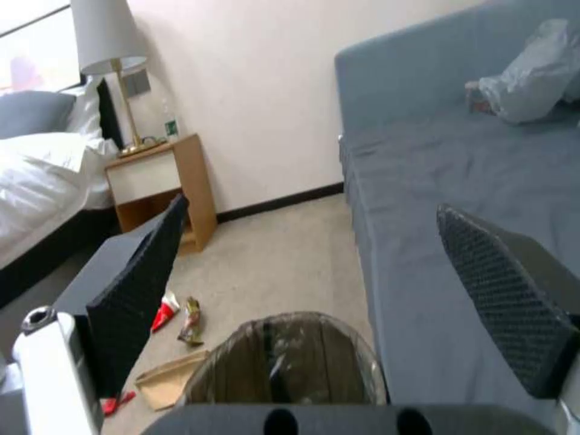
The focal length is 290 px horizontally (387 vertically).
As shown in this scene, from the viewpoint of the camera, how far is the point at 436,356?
265 millimetres

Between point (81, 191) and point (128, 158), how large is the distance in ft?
0.74

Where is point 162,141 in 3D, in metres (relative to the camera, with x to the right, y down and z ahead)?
(-0.672, -0.291, 1.532)

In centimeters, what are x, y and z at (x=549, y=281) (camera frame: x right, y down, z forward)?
(6.9, 1.3, 7.7)

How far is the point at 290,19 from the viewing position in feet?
4.75

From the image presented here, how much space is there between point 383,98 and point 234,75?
30.05 inches

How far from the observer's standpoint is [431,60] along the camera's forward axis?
51.02 inches

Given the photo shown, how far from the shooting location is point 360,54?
4.426 ft

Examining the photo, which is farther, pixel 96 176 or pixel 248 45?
pixel 248 45

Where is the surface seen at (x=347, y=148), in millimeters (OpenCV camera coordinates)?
(194, -176, 1024)

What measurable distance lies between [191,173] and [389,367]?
1.39m

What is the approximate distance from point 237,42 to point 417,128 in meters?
0.96

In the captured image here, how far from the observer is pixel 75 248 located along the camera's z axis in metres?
1.28

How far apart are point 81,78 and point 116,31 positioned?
32.9 cm

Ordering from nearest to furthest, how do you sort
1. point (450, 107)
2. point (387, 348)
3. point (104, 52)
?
point (387, 348)
point (450, 107)
point (104, 52)

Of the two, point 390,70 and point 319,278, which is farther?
point 390,70

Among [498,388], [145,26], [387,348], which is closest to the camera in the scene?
[498,388]

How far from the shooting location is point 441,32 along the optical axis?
126.7 cm

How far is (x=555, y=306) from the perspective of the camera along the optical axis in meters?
0.07

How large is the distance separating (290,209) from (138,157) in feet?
2.61

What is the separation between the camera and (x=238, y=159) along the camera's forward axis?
1660mm

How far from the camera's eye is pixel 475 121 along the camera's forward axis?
90.8cm
